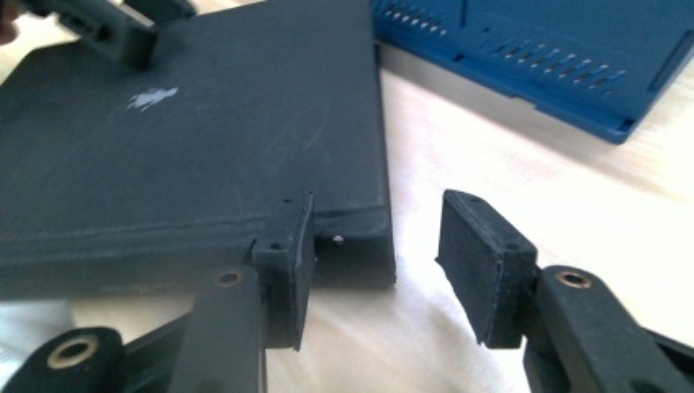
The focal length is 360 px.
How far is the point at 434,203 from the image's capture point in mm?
151

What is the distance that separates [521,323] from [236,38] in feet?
0.579

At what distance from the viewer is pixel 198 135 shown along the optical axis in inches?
5.35

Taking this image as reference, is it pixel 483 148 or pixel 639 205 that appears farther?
pixel 483 148

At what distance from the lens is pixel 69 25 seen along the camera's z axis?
0.528 ft

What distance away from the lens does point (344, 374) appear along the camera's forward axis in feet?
0.401

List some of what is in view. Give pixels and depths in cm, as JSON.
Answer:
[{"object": "book", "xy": [203, 140], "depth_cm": 13.3}]

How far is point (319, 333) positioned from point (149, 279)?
0.199 ft

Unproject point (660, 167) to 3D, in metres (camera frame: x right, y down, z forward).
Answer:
(0.125, -0.011, 0.140)

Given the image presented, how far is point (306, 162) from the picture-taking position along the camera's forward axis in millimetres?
112

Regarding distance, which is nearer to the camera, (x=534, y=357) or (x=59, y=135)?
(x=534, y=357)

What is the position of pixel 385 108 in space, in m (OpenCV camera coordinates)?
(0.020, -0.045, 0.186)

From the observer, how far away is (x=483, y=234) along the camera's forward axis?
7.6cm

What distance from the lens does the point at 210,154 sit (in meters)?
0.126

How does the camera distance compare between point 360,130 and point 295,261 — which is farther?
point 360,130

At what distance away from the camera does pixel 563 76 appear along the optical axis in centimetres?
15.4

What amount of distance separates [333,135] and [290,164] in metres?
0.018
